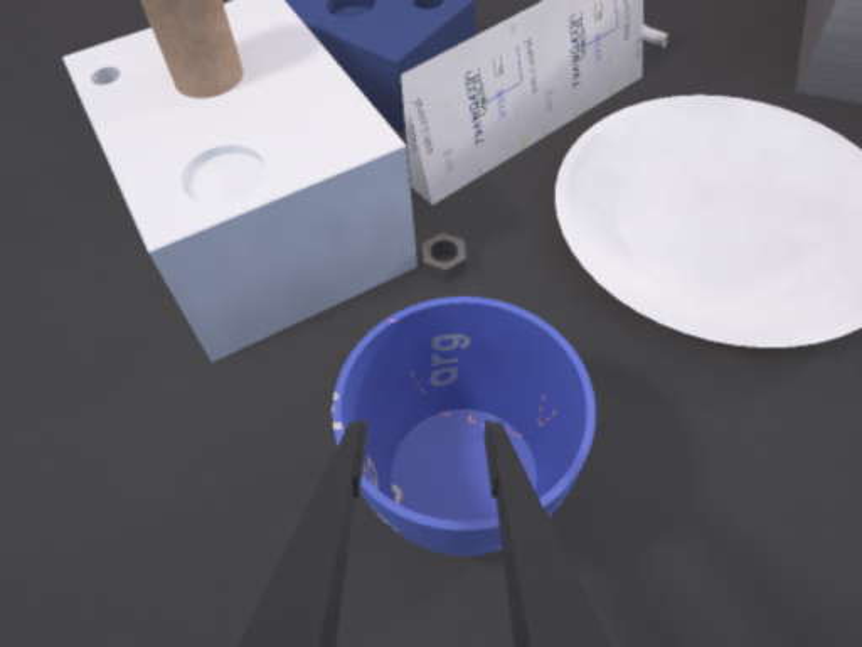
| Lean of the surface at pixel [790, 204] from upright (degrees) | 90 |
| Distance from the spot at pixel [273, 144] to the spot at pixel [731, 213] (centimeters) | 18 |
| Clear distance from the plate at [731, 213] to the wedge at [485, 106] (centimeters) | 2 |
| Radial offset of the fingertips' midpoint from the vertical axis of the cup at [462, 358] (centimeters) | 2 |
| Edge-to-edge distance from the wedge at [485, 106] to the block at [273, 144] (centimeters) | 2 |
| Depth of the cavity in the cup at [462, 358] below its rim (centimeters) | 5 |
